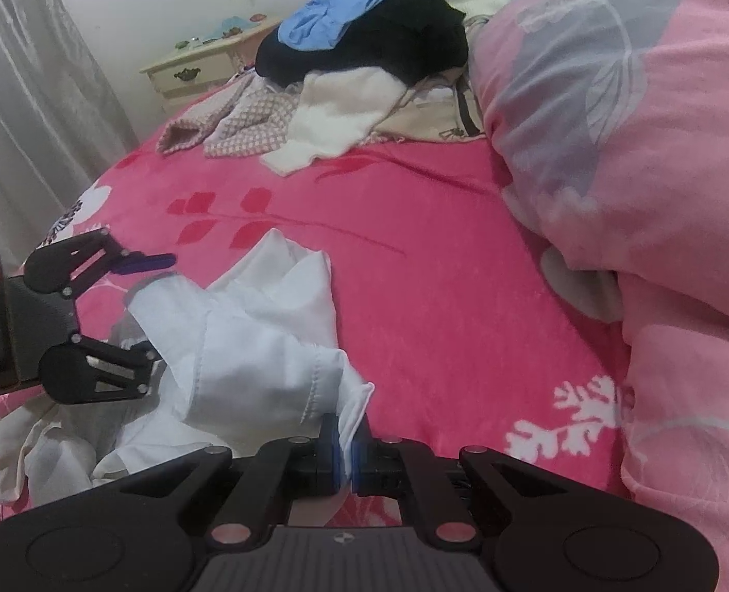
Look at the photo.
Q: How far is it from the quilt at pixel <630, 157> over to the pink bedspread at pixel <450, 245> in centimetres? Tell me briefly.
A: My estimate is 20.1 cm.
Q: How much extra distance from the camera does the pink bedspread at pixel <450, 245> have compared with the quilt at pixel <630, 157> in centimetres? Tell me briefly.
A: Depth difference is 19.3 cm.
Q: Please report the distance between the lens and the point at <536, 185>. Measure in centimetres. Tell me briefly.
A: About 25.6 cm from the camera.
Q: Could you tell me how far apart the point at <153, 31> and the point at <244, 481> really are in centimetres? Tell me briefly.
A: 175.3 cm
